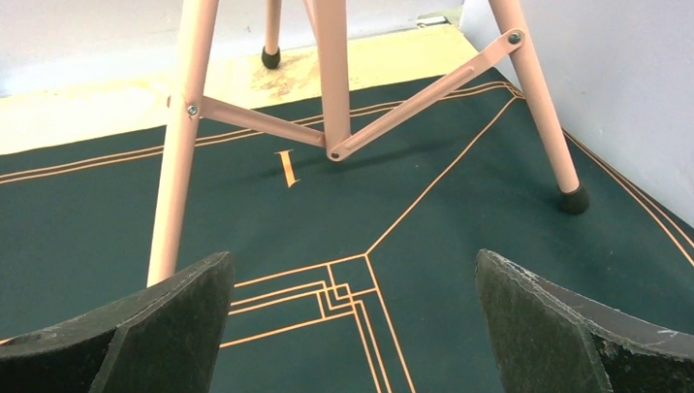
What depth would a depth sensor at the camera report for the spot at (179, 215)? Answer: 21.0 cm
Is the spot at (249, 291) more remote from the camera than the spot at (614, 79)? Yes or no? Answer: No
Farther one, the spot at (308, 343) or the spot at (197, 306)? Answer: The spot at (308, 343)
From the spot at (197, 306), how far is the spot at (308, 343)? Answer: 15.3 cm
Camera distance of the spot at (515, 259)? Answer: 28.7 cm
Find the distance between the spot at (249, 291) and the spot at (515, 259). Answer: 18.2 cm
